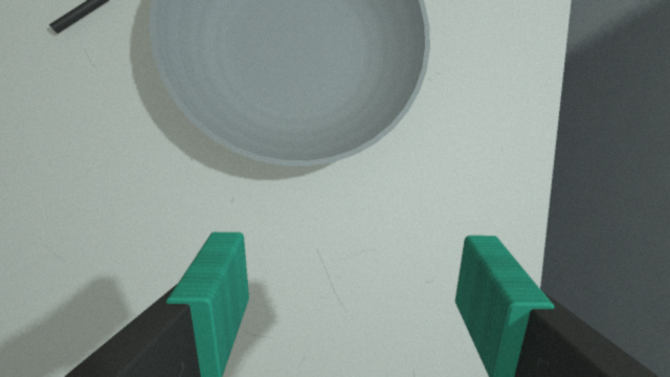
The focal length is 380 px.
How far into the scene is the bowl near (292, 71), counting from the camera? Roughly is fine. Tell me briefly.
Answer:
It's roughly 9 in from the lens.
How far does the spot at pixel (107, 158) lie from the point of view of this shot? Roughly is fine. Tell me briefly.
Answer:
Close to 8 in.
Check: the spot at pixel (242, 44) nearer than 4 in to camera?
Answer:
nope
Can you estimate how far the spot at pixel (176, 177) is from the bowl near (292, 71)? Roughly is fine. Tell me briefly.
Answer:
I get 4 in.
how far away is the spot at pixel (176, 177) from the camera in this shot
Roughly is fine. Tell me briefly.
Answer:
Approximately 8 in.
